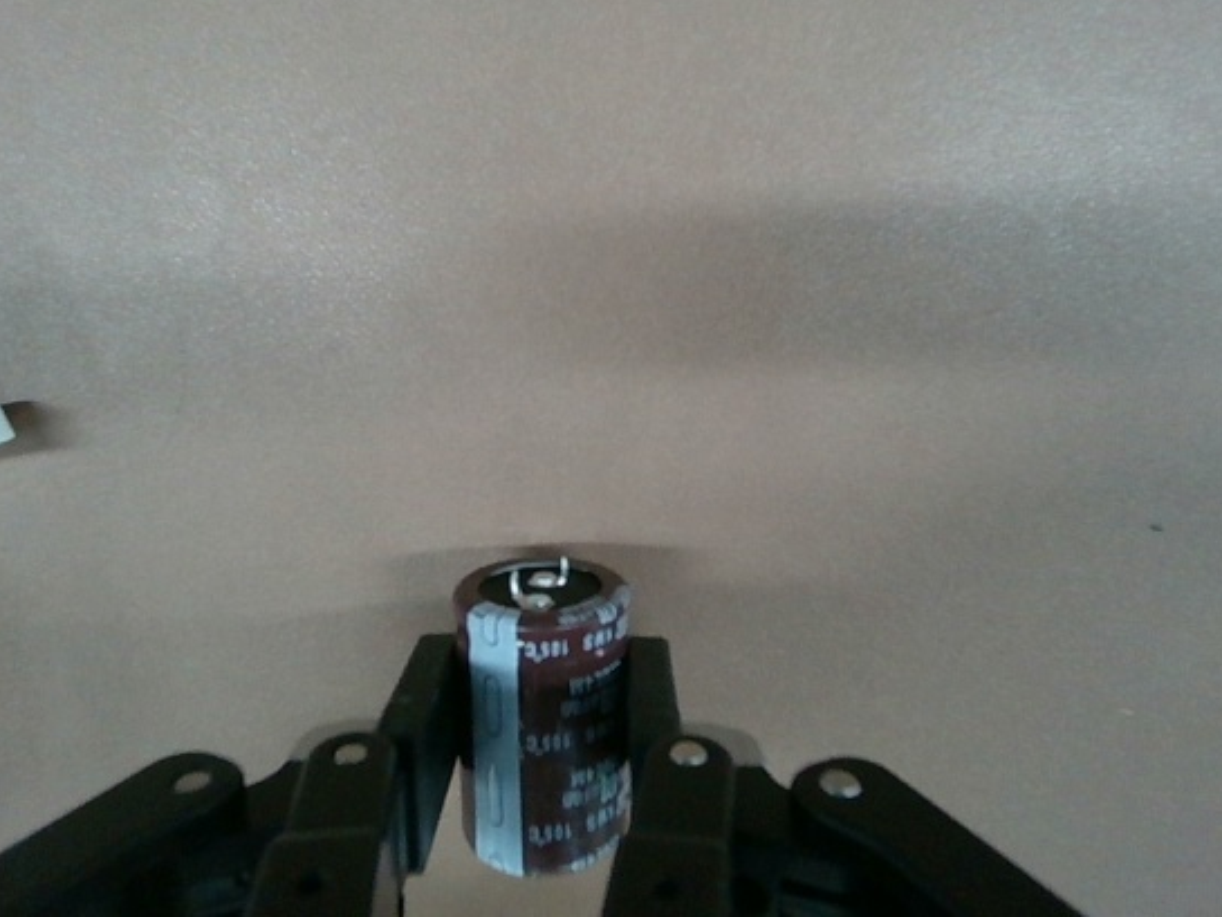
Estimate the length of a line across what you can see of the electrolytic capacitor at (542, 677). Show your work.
True size: about 5.4 cm
Endpoints: (541, 554), (544, 873)
Apparent size = sqrt((544 - 541)^2 + (873 - 554)^2) = 319 px
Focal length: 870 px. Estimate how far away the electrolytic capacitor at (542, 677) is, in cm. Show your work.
Distance = focal length * true size / apparent size = 870 * 5.4 / 319 = 14.7 cm
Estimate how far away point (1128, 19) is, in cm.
15.8
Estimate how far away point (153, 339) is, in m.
0.169
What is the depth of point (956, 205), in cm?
16.3
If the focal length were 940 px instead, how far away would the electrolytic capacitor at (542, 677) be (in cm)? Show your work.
Distance = focal length * true size / apparent size = 940 * 5.4 / 319 = 15.9 cm
